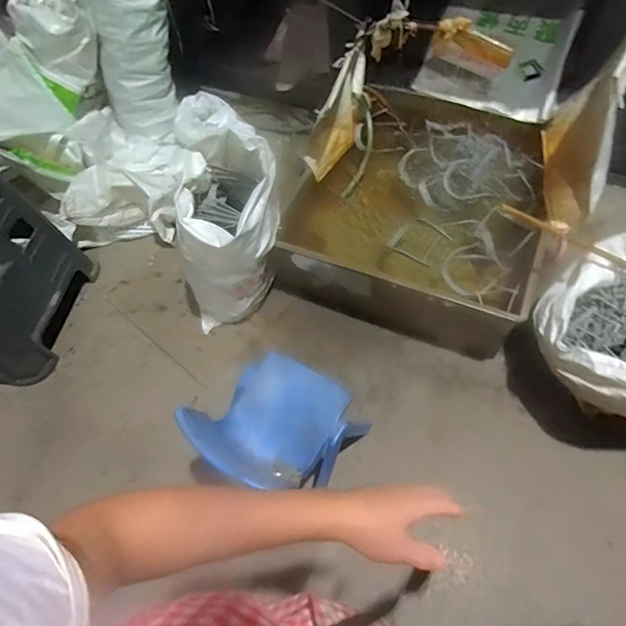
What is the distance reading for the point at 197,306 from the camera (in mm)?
1601

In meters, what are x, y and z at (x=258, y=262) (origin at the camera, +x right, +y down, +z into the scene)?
(-0.163, -0.149, 1.312)

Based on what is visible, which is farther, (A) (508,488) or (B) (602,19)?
(B) (602,19)

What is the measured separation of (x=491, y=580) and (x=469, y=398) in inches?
18.55

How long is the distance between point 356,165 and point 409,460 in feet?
3.524

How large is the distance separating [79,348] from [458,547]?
1392mm

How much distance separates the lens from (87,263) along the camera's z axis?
1.662 meters

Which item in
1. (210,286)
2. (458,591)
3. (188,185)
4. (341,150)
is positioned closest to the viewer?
(458,591)

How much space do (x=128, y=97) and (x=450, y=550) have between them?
197.7 centimetres

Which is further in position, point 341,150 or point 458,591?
point 341,150

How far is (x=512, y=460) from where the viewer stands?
47.27 inches

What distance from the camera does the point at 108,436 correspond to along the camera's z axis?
1.426 meters

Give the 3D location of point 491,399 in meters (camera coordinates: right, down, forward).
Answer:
(0.526, 0.256, 1.285)

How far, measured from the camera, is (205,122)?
1928 mm

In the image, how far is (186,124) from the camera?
1877 mm

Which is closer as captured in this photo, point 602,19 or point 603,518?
point 603,518

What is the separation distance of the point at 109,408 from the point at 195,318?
415 mm

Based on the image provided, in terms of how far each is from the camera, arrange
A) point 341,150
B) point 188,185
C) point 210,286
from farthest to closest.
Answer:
1. point 341,150
2. point 210,286
3. point 188,185

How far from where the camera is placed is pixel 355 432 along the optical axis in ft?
3.961

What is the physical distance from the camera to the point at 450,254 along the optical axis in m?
1.388

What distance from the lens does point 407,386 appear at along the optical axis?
1.397 metres

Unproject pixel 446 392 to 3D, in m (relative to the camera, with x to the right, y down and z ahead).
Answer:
(0.411, 0.244, 1.343)

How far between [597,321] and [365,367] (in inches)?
26.53
